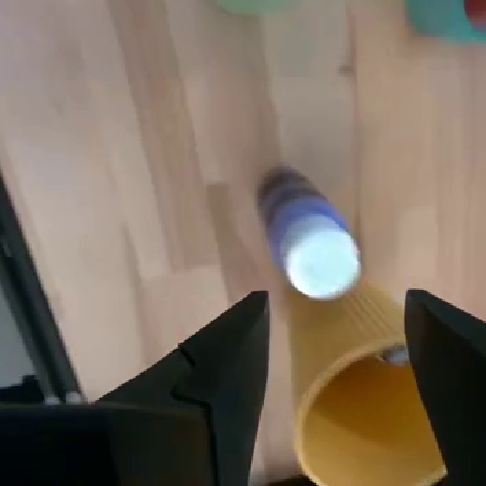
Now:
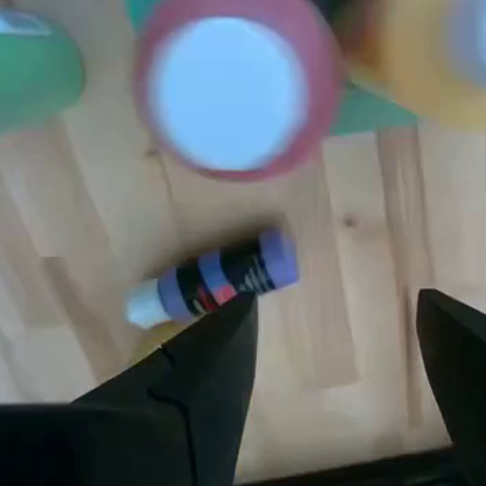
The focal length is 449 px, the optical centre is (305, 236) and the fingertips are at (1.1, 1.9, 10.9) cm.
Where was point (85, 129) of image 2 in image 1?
[284, 33]
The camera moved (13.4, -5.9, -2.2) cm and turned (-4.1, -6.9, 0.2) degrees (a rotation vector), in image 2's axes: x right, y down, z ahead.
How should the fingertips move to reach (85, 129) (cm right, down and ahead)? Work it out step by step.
Match in image 1: (284, 33)
Lens distortion: small
Corrected for the turn = (284, 33) rotated by (4.1, 6.9, -0.2) degrees = (338, -7)
Disparity in x = 338 - 85 = 253 px
Pixels from centre = 338 - 305 = 33 px
Depth = (focal length * move right - pixels from centre * move ahead) / disparity = (449 * 13.4 - 33 * (-2.2)) / 253 = (6016.6 - (-72.6)) / 253 = 6089.2 / 253 = 24.1 cm
Right of the camera = (x - centre x) * depth / focal length = (85 - 305) * 24.1 / 449 = -11.8 cm
Down from the camera = (y - centre y) * depth / focal length = (129 - 236) * 24.1 / 449 = -5.7 cm
From the fingertips = (right, down, depth) - fingertips = (-11.8, -5.7, 24.1) - (1.1, 1.9, 10.9) = (-12.9, -7.6, 13.2) cm
If I closed now, would that point be between the fingertips? no
